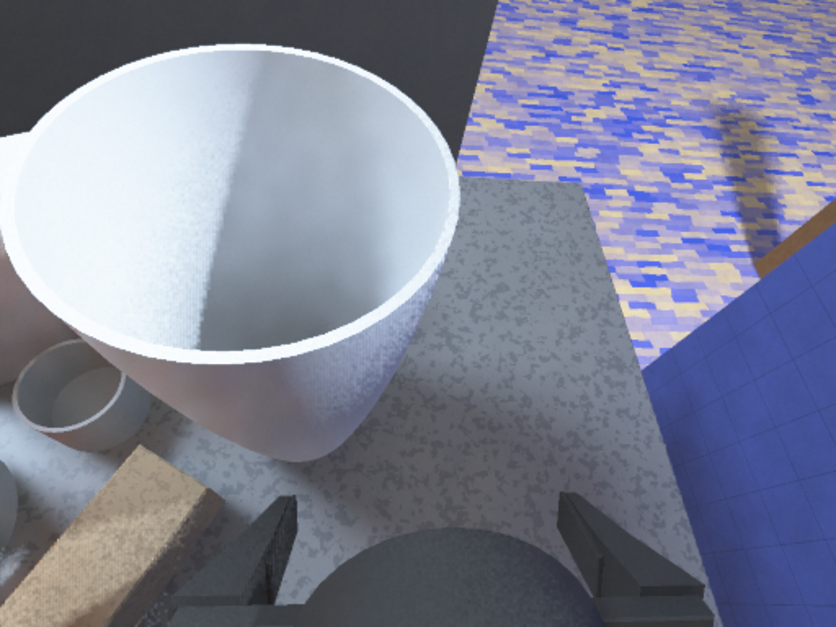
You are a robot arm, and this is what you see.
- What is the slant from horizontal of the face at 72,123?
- 88 deg
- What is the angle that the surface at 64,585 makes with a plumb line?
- 90 deg
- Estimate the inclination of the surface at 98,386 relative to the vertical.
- 90 deg
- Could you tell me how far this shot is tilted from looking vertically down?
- 32 deg
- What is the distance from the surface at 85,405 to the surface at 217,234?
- 108 mm
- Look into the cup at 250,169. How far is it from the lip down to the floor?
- 136 mm
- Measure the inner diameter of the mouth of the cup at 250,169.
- 86 mm
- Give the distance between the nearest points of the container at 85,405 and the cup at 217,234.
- 32 mm
